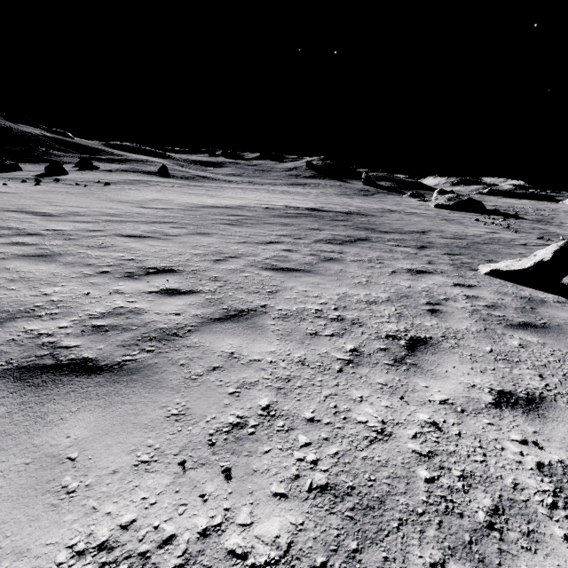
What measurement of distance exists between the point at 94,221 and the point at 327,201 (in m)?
21.5

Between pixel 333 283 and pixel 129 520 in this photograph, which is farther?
pixel 333 283

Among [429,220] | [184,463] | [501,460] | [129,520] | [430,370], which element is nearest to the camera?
[129,520]

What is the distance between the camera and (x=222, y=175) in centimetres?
6544

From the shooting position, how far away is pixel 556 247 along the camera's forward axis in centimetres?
659

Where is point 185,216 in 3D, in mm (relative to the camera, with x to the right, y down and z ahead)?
(-4106, -2843, 11891)

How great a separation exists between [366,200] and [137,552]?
1598 inches

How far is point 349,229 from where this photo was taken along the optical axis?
12.9 meters

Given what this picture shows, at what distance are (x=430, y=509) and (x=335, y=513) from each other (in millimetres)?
524

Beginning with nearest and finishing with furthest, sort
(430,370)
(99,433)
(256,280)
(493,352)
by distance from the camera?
(99,433)
(430,370)
(493,352)
(256,280)

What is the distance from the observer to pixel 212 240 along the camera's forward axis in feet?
25.7

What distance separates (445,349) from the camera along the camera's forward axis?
3314mm

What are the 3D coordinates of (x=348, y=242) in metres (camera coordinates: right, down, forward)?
(2.22, -1.43, 9.82)

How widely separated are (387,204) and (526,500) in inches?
1382

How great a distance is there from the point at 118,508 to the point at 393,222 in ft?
58.7

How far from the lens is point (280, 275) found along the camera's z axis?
5.44m

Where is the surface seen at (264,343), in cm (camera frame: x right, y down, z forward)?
(-21, 63, 302)

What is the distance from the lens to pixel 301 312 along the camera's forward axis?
12.7 feet

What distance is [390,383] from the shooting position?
8.43 ft

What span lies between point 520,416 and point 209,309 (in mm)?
3292

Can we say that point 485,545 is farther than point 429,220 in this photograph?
No

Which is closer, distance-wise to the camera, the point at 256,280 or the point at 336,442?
the point at 336,442

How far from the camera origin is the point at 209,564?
1197 millimetres
